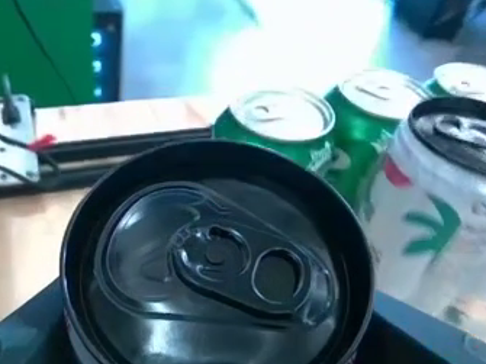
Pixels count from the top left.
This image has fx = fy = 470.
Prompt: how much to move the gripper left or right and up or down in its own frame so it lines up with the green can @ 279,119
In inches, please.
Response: 1.6 right, then 0.9 up

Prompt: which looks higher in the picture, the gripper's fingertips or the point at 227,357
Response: the gripper's fingertips

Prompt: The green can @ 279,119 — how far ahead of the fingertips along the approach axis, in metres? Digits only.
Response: 0.144

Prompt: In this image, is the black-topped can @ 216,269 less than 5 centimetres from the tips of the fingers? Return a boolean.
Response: true

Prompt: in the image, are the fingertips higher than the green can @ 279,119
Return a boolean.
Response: false

